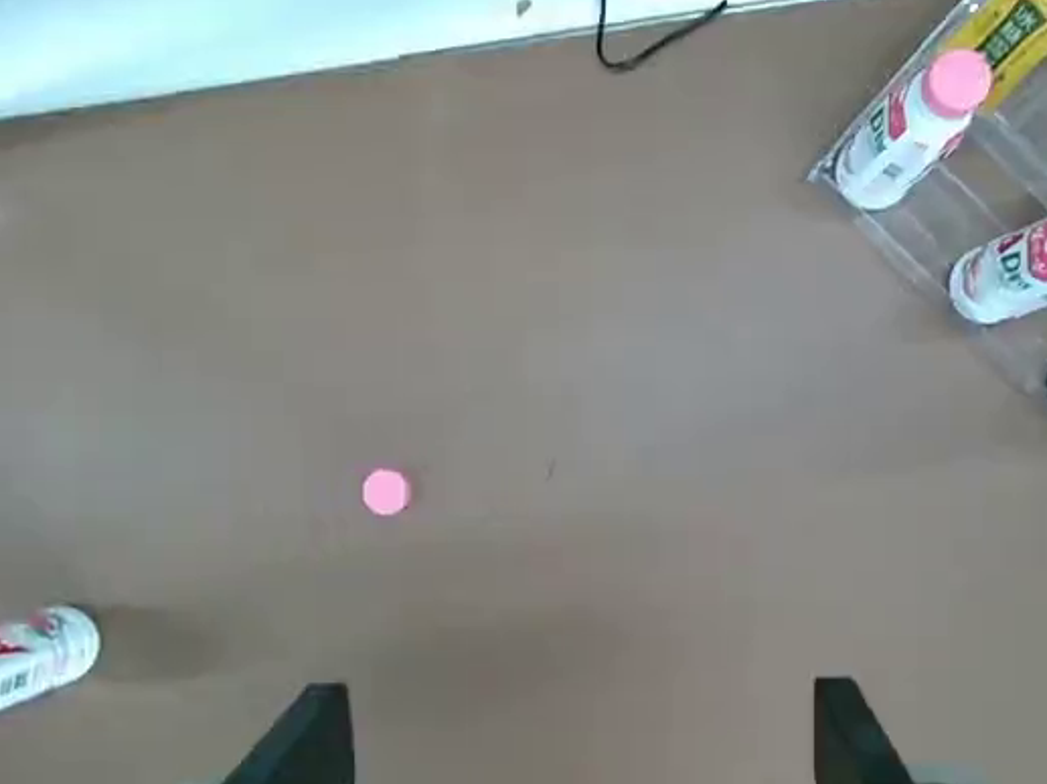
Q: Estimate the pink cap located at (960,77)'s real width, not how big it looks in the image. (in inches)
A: 1.7 inches
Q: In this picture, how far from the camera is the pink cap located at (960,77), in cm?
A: 49.4 centimetres
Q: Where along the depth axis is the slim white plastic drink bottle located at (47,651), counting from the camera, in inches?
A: 24.5 inches
